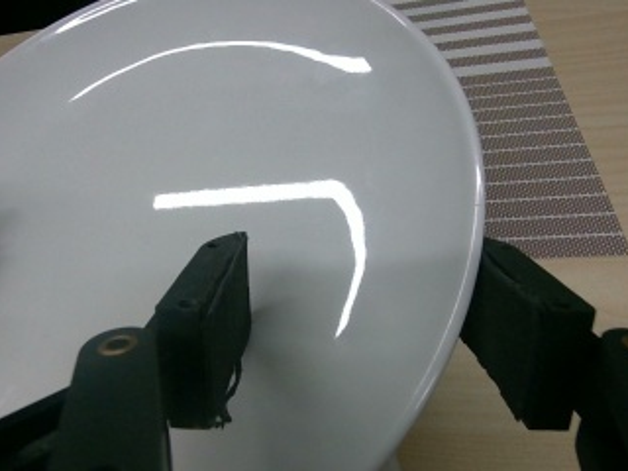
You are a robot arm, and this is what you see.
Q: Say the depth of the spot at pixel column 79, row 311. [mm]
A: about 120 mm
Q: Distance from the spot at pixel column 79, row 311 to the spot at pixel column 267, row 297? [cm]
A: about 5.9 cm
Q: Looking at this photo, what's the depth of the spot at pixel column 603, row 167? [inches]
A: about 9.2 in
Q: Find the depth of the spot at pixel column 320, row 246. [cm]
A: about 10.2 cm
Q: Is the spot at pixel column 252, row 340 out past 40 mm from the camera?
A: yes
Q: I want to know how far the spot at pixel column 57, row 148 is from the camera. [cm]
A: about 16.2 cm
